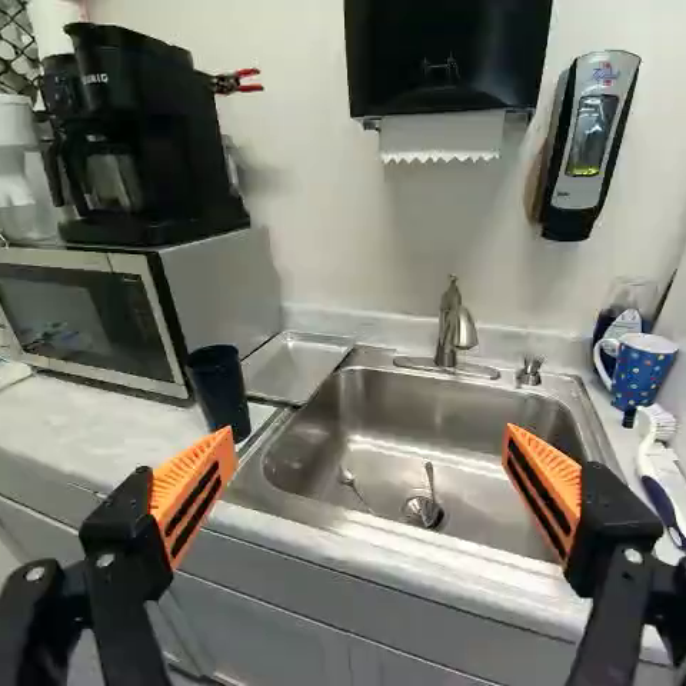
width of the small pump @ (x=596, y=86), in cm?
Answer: 11.9 cm
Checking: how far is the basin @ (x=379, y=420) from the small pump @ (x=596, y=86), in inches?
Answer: 31.0 in
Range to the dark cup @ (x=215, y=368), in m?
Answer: 0.543 m
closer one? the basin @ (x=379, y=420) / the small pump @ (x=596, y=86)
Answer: the small pump
